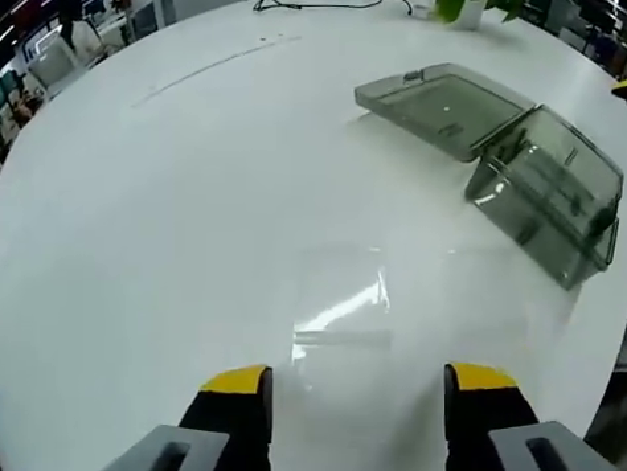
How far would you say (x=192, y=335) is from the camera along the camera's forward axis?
14.1 centimetres

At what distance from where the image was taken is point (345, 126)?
0.228 meters

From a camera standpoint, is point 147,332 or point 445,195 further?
point 445,195

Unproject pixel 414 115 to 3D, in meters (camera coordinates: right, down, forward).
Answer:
(0.076, -0.095, 0.193)

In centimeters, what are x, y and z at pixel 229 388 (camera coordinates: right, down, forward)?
(-3.3, 5.5, 8.9)

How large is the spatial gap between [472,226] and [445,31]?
540mm

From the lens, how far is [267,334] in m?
0.140

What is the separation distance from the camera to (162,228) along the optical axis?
0.182 meters

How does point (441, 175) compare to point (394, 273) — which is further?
point (441, 175)

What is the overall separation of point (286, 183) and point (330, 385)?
135 mm

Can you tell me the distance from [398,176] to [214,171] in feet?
0.463

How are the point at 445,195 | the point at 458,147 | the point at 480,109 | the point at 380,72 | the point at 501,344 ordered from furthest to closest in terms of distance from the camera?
1. the point at 380,72
2. the point at 480,109
3. the point at 445,195
4. the point at 458,147
5. the point at 501,344

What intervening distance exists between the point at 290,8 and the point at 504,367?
2.600ft

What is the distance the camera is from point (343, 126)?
0.228 meters

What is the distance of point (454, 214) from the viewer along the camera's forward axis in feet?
0.568

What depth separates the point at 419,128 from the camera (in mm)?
179

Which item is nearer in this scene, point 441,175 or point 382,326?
point 382,326

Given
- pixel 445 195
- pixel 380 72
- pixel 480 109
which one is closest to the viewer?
pixel 445 195

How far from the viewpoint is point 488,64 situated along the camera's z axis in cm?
33.7

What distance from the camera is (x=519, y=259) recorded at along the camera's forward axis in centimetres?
15.1

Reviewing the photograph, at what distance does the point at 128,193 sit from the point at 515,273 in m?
0.307

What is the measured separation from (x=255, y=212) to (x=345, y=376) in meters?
0.115

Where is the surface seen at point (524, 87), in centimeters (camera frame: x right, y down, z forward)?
(31.8, -24.1, 29.9)
